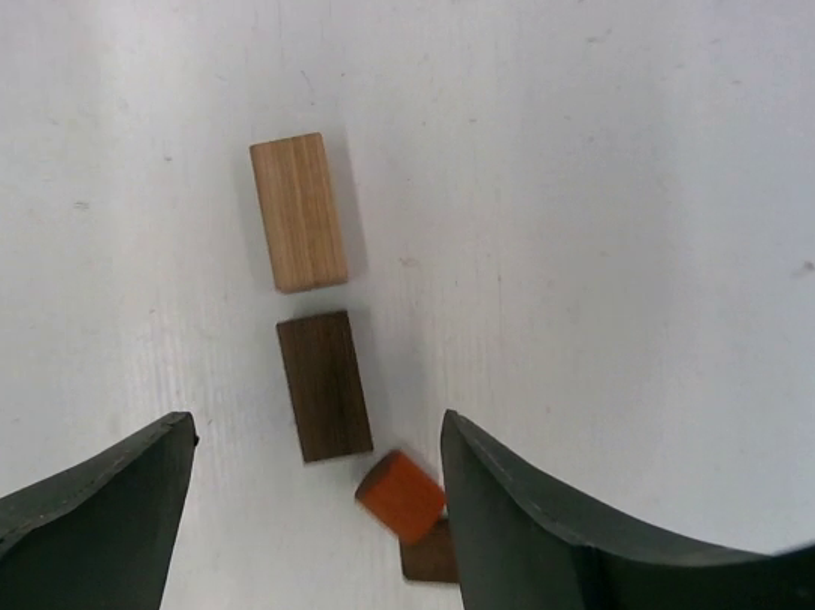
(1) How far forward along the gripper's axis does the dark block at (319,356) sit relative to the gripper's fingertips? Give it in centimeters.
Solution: Approx. 7.1 cm.
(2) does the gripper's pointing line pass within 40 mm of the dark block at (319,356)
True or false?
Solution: False
